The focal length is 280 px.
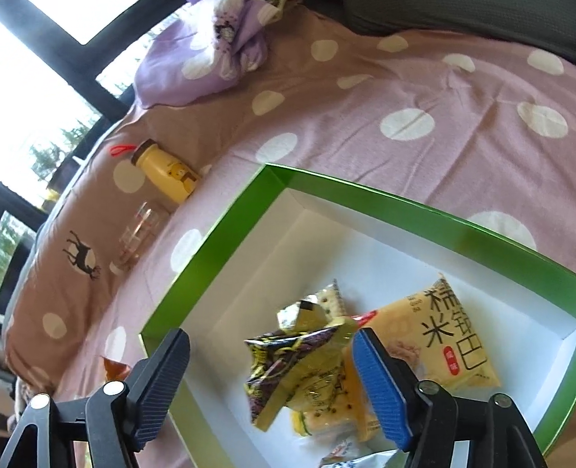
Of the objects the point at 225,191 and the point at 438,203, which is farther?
the point at 225,191

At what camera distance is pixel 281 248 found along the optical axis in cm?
28.3

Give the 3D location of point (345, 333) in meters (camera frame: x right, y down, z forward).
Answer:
(0.030, 0.051, 0.136)

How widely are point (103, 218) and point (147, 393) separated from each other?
1.769 ft

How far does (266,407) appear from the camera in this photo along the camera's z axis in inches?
5.33

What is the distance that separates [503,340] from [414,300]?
72 mm

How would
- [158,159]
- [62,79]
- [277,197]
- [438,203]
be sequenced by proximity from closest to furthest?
1. [438,203]
2. [277,197]
3. [158,159]
4. [62,79]

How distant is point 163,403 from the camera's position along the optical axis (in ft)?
0.235

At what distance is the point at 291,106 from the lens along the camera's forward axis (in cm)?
47.4

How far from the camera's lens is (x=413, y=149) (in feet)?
0.889

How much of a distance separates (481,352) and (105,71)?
53.61 inches

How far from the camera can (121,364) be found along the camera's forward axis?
0.887ft

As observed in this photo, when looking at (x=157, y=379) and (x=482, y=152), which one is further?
(x=482, y=152)

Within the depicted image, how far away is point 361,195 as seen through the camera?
0.179 meters

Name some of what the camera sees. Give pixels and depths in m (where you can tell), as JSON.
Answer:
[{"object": "dark crinkled packet", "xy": [293, 364], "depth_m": 0.137}, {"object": "yellow bottle", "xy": [166, 171], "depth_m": 0.466}, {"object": "yellow rice-cracker bag", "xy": [451, 333], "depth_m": 0.129}, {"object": "clear glass", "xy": [138, 234]}]

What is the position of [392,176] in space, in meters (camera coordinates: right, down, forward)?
(0.105, -0.059, 0.264)

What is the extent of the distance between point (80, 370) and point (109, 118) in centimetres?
99.0

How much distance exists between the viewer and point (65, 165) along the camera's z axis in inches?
36.86
